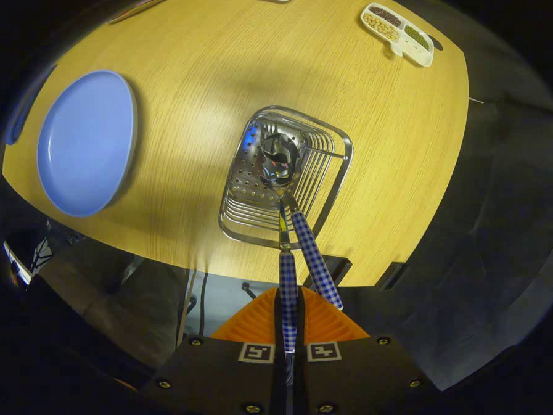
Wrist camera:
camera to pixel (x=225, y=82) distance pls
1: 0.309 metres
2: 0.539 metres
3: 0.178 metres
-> 3
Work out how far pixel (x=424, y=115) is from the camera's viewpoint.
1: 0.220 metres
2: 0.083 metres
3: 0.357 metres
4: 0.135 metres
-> 1
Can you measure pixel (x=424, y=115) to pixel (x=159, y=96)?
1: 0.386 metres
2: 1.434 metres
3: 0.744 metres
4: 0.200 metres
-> 1
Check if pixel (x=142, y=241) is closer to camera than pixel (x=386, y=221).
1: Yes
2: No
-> 1
